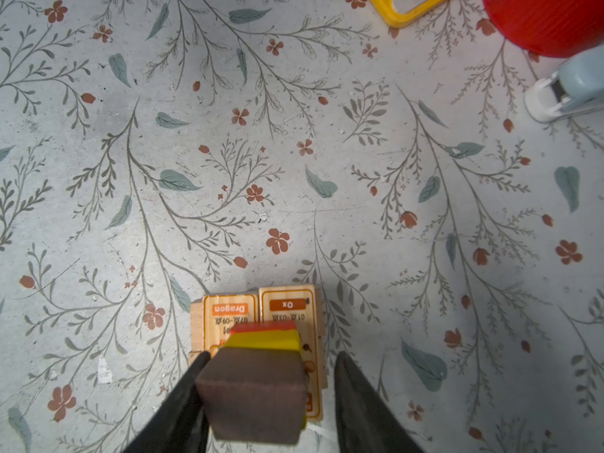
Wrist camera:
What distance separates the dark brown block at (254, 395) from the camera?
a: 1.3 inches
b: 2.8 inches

b: 2.8 inches

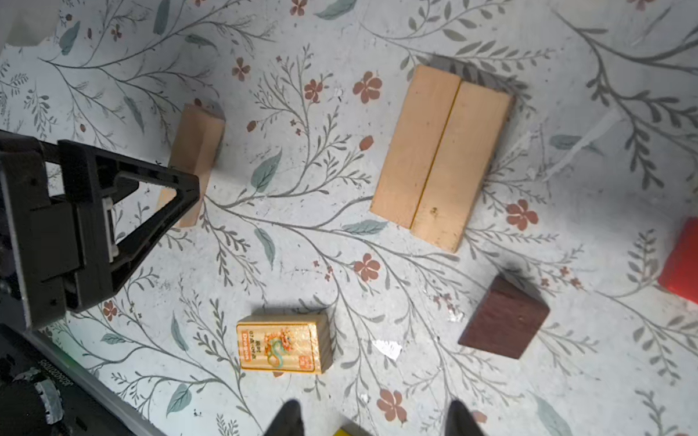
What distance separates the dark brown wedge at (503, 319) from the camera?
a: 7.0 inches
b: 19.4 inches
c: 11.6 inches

a: 7.0 inches

